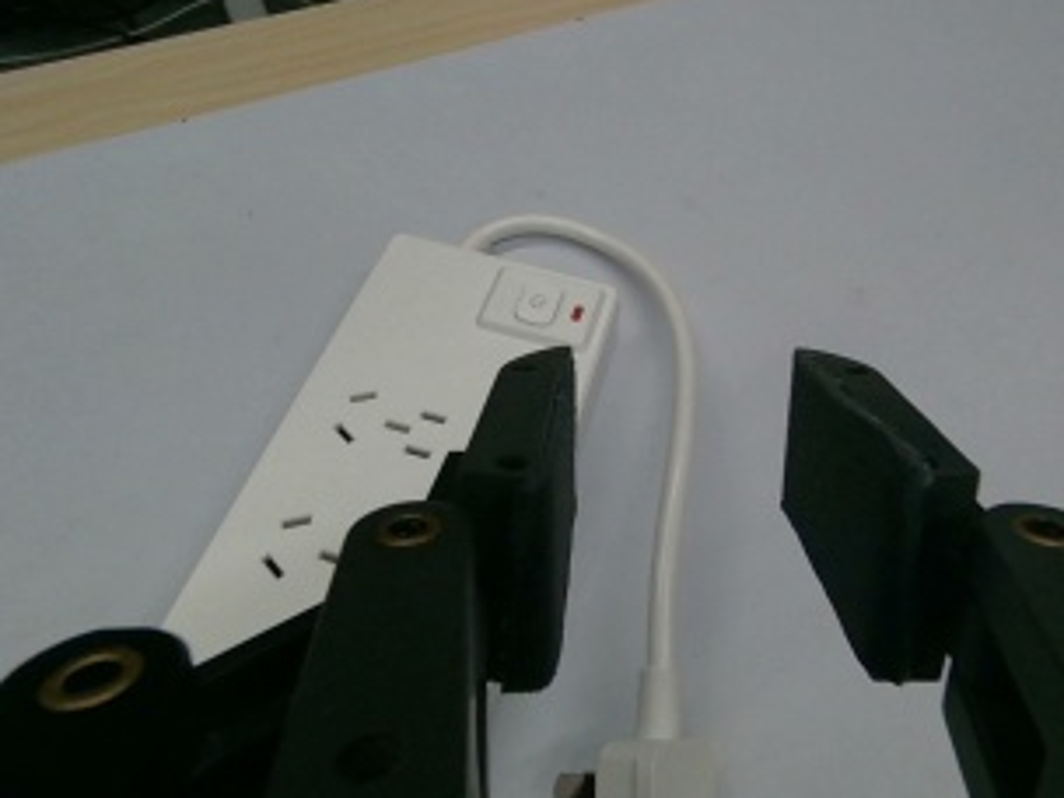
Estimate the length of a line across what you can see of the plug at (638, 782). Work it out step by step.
Actual span ≈ 4.0 cm
Endpoints: (558, 782), (715, 782)
Span in the image = 715 − 558 = 157 px
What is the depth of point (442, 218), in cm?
31.2
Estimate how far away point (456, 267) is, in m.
0.268
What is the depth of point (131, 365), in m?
0.263
